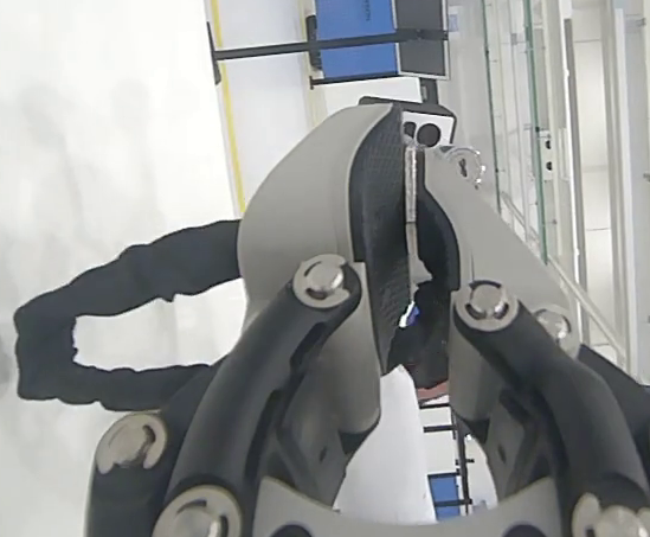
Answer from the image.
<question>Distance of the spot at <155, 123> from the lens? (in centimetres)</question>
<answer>The spot at <155, 123> sits about 52.5 centimetres away.</answer>
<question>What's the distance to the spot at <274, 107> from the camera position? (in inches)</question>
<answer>146.0 inches from the camera.</answer>
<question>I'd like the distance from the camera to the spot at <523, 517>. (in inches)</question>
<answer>It's roughly 2.6 inches from the lens.</answer>
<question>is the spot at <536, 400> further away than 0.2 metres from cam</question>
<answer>no</answer>
